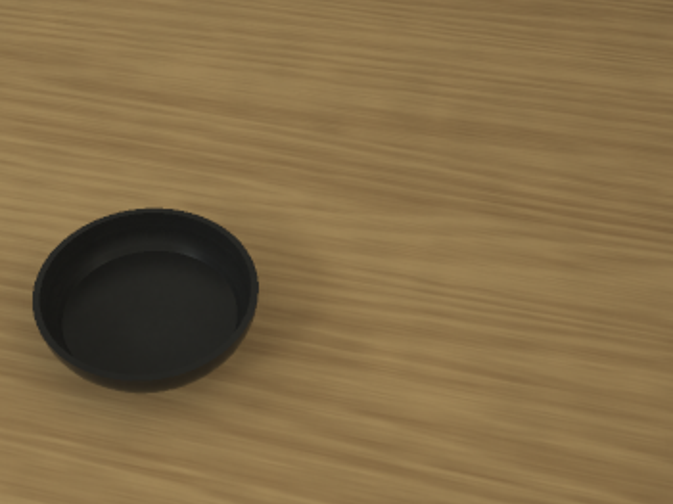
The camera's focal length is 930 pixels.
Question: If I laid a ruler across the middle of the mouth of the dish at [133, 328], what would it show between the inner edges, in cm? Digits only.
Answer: 12.6

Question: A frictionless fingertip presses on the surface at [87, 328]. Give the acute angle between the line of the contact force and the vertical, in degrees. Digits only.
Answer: 0

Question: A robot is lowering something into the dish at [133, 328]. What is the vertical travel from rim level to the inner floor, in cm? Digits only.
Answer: 2.6

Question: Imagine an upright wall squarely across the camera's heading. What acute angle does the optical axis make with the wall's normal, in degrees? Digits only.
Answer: 47

